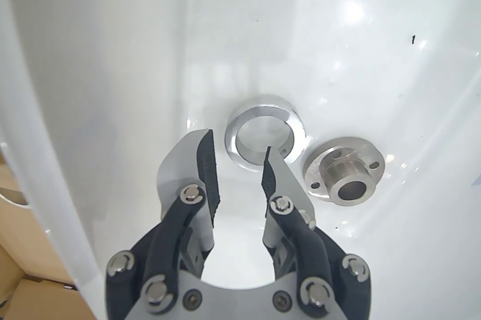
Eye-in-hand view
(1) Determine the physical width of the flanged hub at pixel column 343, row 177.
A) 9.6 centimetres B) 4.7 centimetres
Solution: B
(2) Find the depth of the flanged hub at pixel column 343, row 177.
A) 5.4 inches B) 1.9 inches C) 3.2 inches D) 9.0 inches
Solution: A
